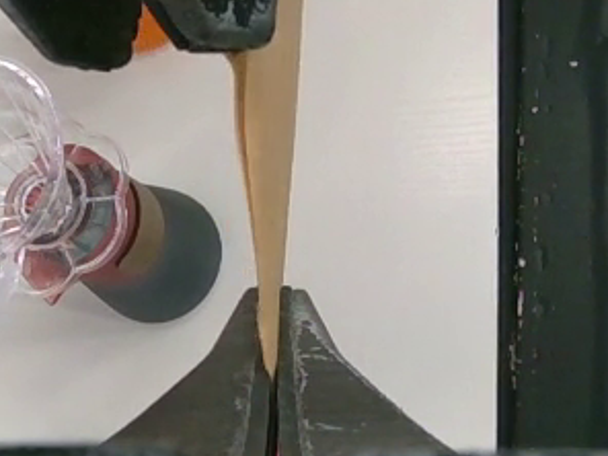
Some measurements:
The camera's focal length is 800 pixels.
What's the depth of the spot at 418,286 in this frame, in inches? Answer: 19.4 inches
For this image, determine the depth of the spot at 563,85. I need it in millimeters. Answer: 497 millimeters
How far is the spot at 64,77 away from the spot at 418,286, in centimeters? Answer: 31.1 centimeters
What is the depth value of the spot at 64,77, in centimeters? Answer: 60.1 centimeters
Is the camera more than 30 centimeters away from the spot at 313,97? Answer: yes
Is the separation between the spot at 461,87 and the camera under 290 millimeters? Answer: no
